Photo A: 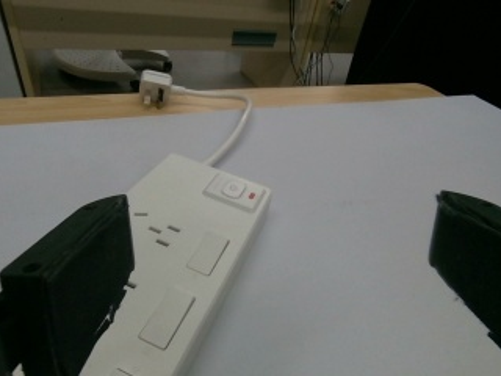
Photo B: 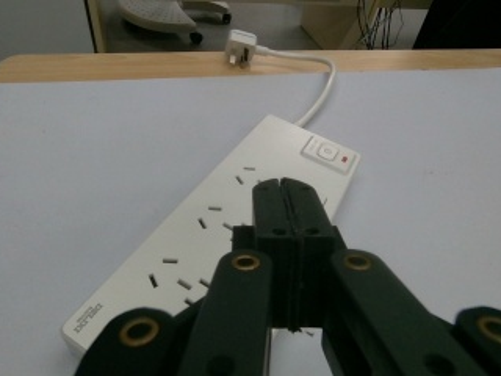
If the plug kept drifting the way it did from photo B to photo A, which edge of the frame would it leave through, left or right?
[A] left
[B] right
[A] left
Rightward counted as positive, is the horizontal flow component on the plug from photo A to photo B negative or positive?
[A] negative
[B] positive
[B] positive
